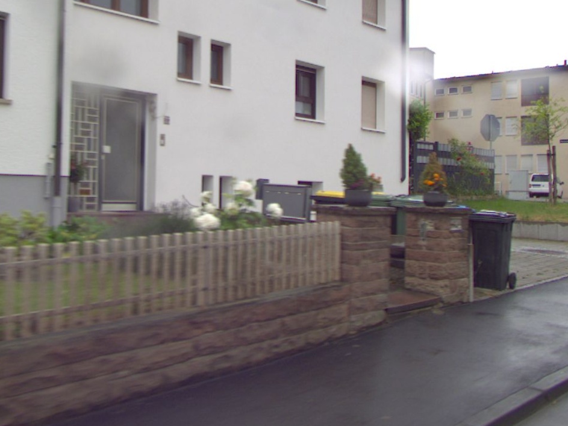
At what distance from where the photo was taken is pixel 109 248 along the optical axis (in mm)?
6107

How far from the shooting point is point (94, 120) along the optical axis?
10056mm

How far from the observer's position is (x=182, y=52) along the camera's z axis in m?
12.1

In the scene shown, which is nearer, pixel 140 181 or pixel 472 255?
pixel 472 255

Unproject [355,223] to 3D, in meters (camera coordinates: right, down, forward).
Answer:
(0.60, 0.09, 5.39)

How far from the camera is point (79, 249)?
260 inches

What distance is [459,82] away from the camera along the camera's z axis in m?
61.1

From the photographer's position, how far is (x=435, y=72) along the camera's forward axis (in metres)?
61.6

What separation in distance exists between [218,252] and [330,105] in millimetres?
10135

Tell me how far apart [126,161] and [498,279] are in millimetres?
6374

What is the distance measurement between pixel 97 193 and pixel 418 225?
5.80 metres

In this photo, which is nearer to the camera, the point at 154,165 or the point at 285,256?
the point at 285,256

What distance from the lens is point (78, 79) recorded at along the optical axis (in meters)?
9.60

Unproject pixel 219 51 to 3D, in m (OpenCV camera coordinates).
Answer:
(-1.34, -3.23, 12.30)

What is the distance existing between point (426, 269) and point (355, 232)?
1.66m

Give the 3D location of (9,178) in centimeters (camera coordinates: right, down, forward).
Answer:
(-398, -47, 819)

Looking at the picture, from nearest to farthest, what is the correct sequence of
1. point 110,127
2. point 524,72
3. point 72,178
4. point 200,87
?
point 72,178 → point 110,127 → point 200,87 → point 524,72

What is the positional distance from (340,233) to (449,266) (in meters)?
1.85

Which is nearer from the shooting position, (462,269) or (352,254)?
(352,254)

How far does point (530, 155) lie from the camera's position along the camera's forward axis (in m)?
58.2

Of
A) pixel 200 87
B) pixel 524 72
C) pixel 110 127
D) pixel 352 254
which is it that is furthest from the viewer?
pixel 524 72

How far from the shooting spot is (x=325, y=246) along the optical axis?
17.2ft

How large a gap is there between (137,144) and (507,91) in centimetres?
5398
